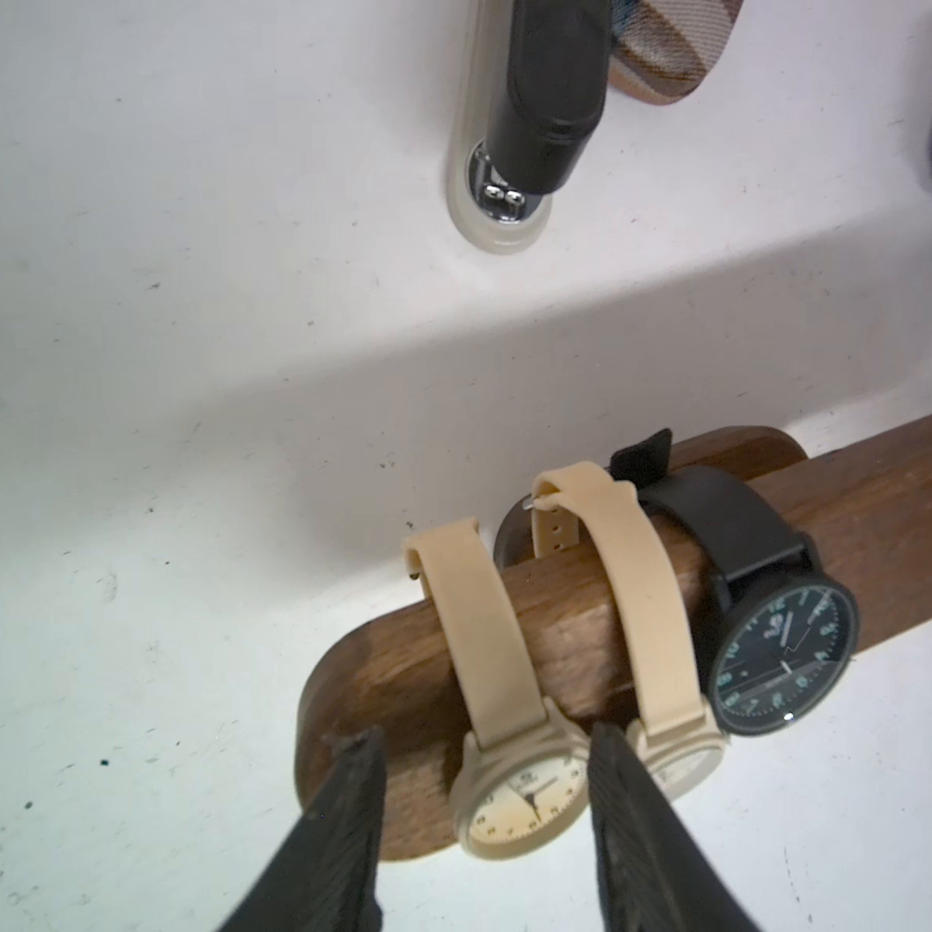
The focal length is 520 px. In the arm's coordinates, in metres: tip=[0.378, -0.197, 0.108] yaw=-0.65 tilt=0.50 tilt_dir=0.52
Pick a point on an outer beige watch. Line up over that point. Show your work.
Outer beige watch: at (521, 799)
Spot straight below the gripper: (488, 744)
Gap right in the image ≈ 0.007 m
Gap up in the image ≈ -0.012 m
Image right, in the arm's axes = (cos(yaw), sin(yaw)) = (cos(-0.65), sin(-0.65)) = (0.796, -0.605)
Image up, in the arm's axes = (-sin(yaw), cos(yaw)) = (0.605, 0.796)
Move = gap right × image right + gap up × image up = 0.007 × (0.796, -0.605) + (-0.012) × (0.605, 0.796) = (-0.002, -0.014) m
Goal = tip + move = (0.378, -0.197) + (-0.002, -0.014) = (0.376, -0.211) m
Distance to move = √((-0.002)² + (-0.014)²) = 0.014 m
Lined up before moving (within 0.02 m)? 0.014 < 0.02, so yes
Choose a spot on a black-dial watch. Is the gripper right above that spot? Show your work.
Black-dial watch: at (778, 661)
Spot straight below the gripper: (488, 744)
Gap right in the image ≈ 0.066 m
Gap up in the image ≈ 0.007 m
Image right, in the arm's axes = (cos(yaw), sin(yaw)) = (cos(-0.65), sin(-0.65)) = (0.796, -0.605)
Image up, in the arm's axes = (-sin(yaw), cos(yaw)) = (0.605, 0.796)
Move = gap right × image right + gap up × image up = 0.066 × (0.796, -0.605) + 0.007 × (0.605, 0.796) = (0.057, -0.034) m
Goal = tip + move = (0.378, -0.197) + (0.057, -0.034) = (0.435, -0.231) m
Distance to move = √(0.057² + (-0.034)²) = 0.066 m
Lined up (within 0.02 m)? 0.066 ≥ 0.02, so no
